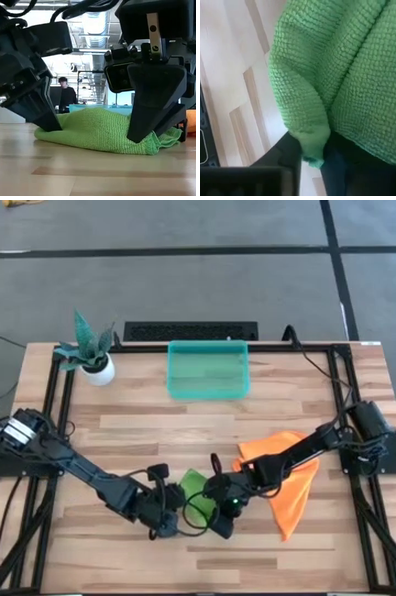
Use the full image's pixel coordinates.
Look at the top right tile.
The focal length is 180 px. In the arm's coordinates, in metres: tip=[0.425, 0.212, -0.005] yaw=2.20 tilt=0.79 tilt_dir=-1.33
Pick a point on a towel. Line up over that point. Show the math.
Towel: pixel (306, 128)
Going straight down, the gripper lands at: (314, 126)
Offset right in the picture ~ 0.012 m, after correcting for the viewing angle (in raw pixels, the point is left of the landing spot)
Offset up in the picture ~ 0.005 m
Picture right, in the arm's axes = (cos(yaw), sin(yaw)) = (cos(2.20), sin(2.20)) = (-0.589, 0.808)
Picture up, in the arm's axes = (-sin(yaw), cos(yaw)) = (-0.808, -0.589)
Move = offset right * picture right + offset up * picture up = 0.012 * (-0.589, 0.808) + 0.005 * (-0.808, -0.589) = (-0.011, 0.007) m
New position = tip + move = (0.425, 0.212) + (-0.011, 0.007) = (0.414, 0.219) m
Distance to move = sqrt((-0.011)**2 + 0.007**2) = 0.013 m
Already lined up (within 0.02 m)? 0.013 < 0.02, so yes
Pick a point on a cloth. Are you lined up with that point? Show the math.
Cloth: pixel (314, 158)
Going straight down, the gripper lands at: (314, 126)
Offset right in the picture ~ 0.017 m
Offset up in the picture ~ -0.010 m
Picture right, in the arm's axes = (cos(yaw), sin(yaw)) = (cos(2.20), sin(2.20)) = (-0.589, 0.808)
Picture up, in the arm's axes = (-sin(yaw), cos(yaw)) = (-0.808, -0.589)
Move = offset right * picture right + offset up * picture up = 0.017 * (-0.589, 0.808) + (-0.010) * (-0.808, -0.589) = (-0.002, 0.020) m
New position = tip + move = (0.425, 0.212) + (-0.002, 0.020) = (0.423, 0.232) m
Distance to move = sqrt((-0.002)**2 + 0.020**2) = 0.02010 m
Lined up (within 0.02 m)? 0.02010 >= 0.02, so no
